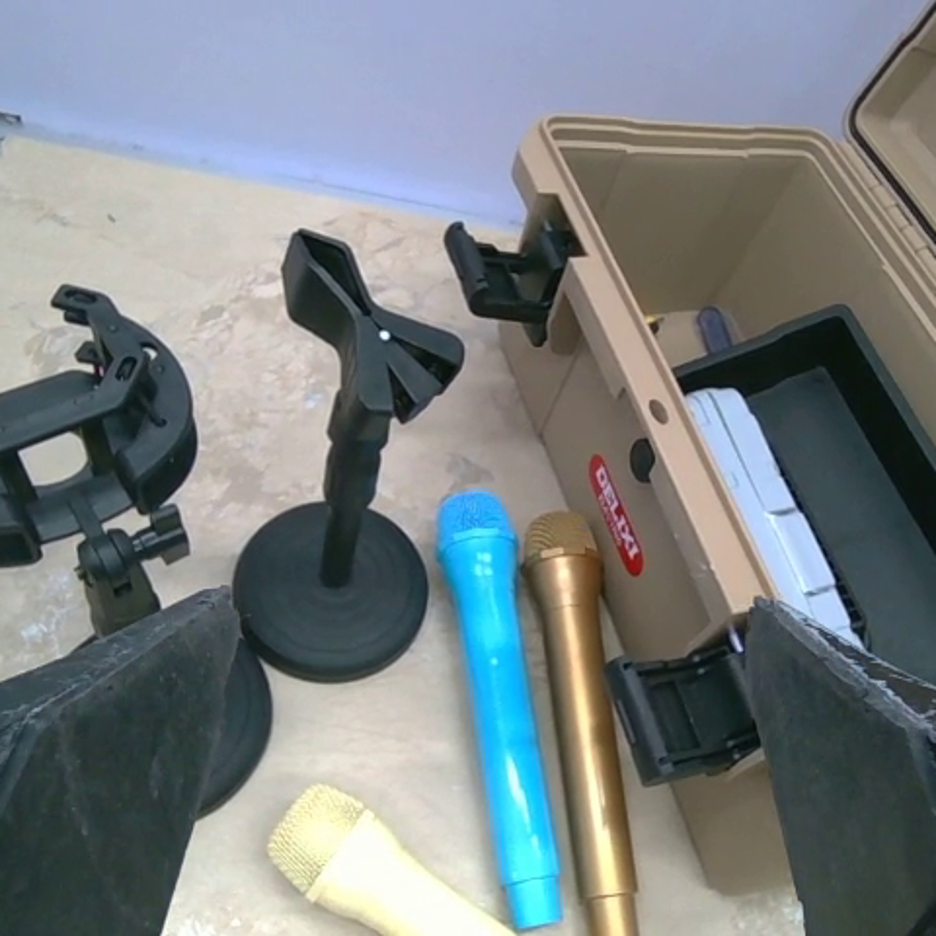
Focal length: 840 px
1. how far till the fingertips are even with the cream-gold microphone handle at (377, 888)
3.0 cm
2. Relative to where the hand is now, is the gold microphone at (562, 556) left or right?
right
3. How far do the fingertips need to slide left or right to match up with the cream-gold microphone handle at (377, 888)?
6.4 cm left
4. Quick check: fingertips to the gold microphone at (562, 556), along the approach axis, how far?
21.2 cm
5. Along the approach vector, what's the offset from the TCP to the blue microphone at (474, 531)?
21.6 cm
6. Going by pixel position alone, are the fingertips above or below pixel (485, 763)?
above
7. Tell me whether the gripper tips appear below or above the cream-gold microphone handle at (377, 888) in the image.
above
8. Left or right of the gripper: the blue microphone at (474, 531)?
left
